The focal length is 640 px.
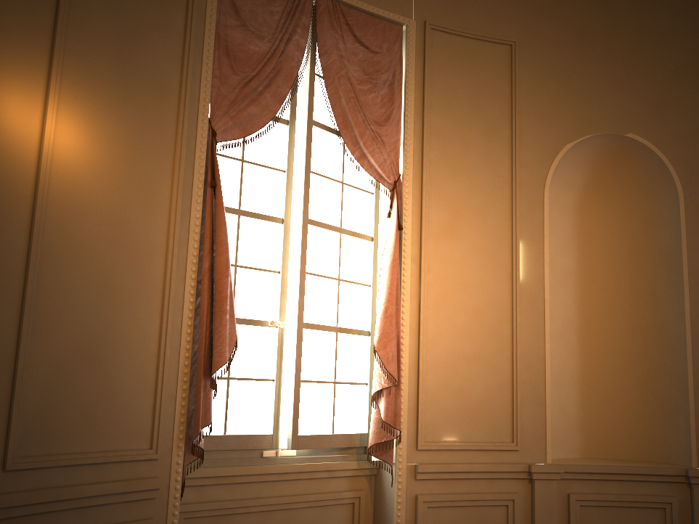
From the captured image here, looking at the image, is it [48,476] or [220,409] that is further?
[220,409]

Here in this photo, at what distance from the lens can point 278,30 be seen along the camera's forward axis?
380 centimetres

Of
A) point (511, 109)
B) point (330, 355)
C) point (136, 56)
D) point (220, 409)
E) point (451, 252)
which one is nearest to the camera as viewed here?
point (136, 56)

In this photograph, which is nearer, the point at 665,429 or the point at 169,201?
the point at 169,201

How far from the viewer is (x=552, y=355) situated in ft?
14.6

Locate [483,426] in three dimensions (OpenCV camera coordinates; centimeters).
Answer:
(85, 104, 398)

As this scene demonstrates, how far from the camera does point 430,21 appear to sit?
4.39 metres

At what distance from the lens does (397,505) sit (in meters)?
3.72

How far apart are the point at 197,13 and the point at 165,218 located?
1127 millimetres

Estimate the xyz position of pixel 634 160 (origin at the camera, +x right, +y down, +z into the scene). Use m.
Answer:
(2.06, -0.73, 4.61)

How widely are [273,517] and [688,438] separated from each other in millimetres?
2681

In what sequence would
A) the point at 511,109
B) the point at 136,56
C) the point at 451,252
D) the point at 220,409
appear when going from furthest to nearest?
the point at 511,109
the point at 451,252
the point at 220,409
the point at 136,56

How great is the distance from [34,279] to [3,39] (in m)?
0.93

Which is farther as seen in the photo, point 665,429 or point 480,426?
point 665,429

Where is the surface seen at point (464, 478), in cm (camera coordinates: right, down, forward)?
(71, 134, 389)

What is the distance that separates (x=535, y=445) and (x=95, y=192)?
116 inches

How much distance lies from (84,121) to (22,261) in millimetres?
689

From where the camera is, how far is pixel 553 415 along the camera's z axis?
4373mm

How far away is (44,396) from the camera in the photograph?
2602mm

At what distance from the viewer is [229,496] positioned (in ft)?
11.3

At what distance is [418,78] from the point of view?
4304 mm

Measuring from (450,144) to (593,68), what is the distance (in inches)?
49.0

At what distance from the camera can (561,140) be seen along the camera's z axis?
4.46m
